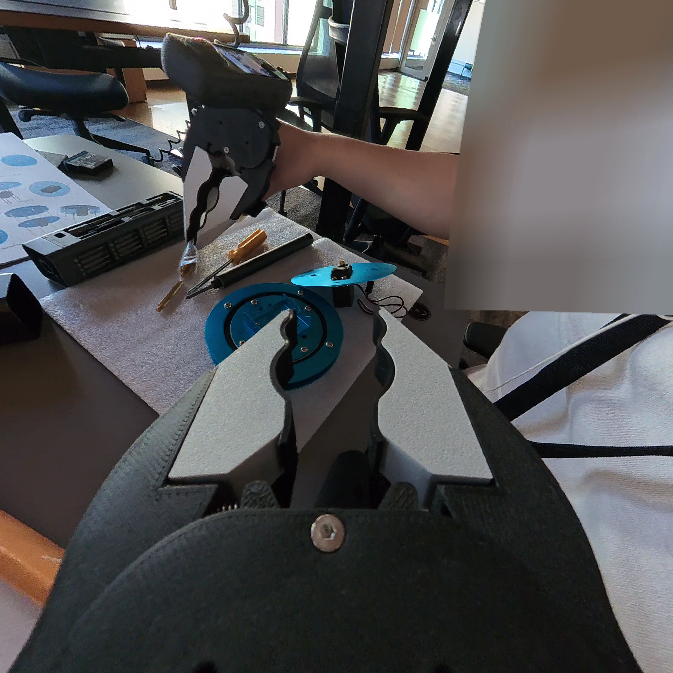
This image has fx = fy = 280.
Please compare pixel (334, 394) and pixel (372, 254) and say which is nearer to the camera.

Pixel (334, 394)

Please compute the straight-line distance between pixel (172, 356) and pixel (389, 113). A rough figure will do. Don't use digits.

Five feet

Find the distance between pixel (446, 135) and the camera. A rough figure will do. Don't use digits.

Thirteen feet

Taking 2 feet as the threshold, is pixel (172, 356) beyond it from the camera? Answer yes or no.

No

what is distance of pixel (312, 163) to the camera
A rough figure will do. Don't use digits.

One foot

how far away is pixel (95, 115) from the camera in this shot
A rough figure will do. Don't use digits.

Five feet

